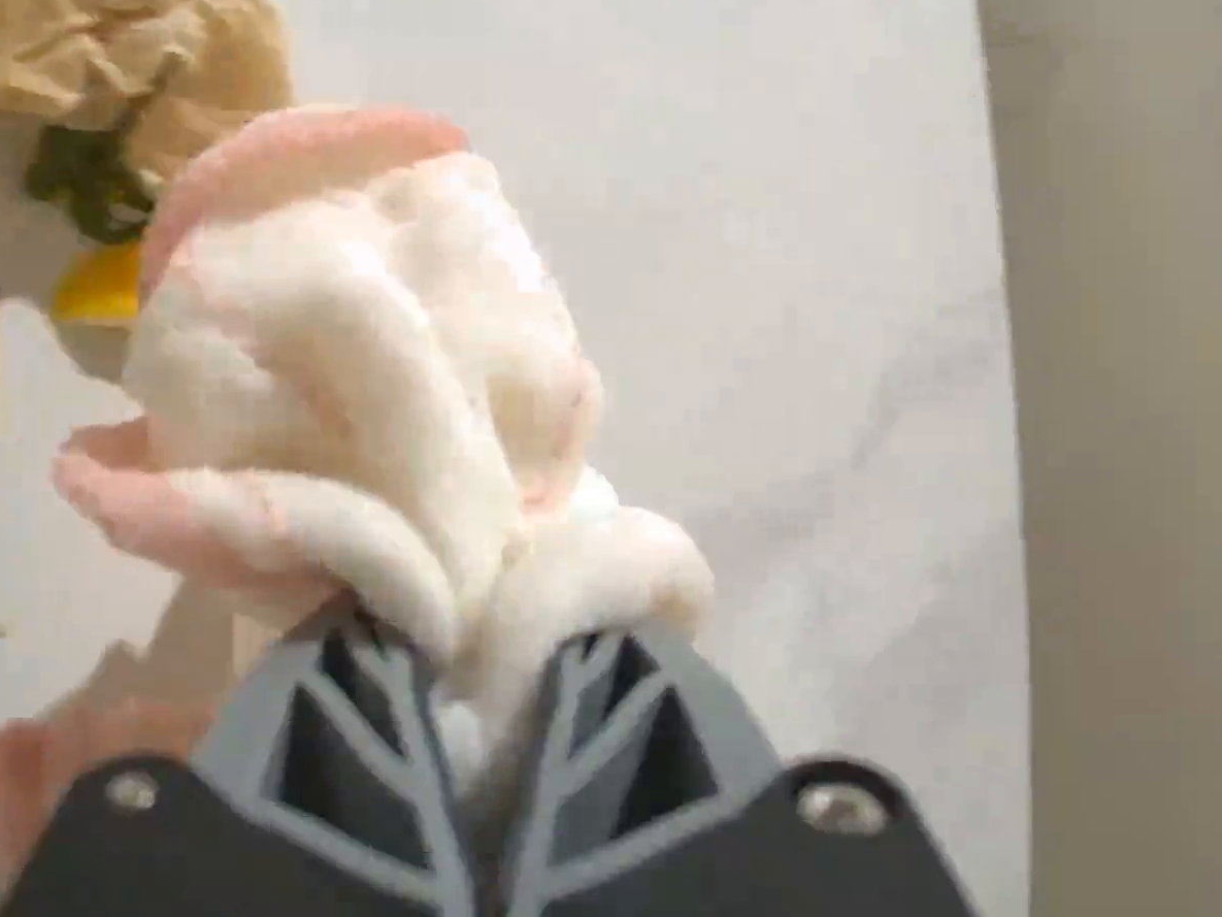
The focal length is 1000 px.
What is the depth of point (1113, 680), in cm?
75.3
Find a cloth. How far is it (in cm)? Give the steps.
Location: (371, 389)
Edge pixels: (165, 567), (572, 314)
Apparent span = √((572 - 165)² + (567 - 314)²) = 479 px
True span ≈ 5.0 cm
Distance from the camera = focal length · true span / apparent span = 1000 · 5.0 / 479 = 10.4 cm
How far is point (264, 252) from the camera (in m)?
0.107
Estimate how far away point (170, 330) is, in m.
0.103
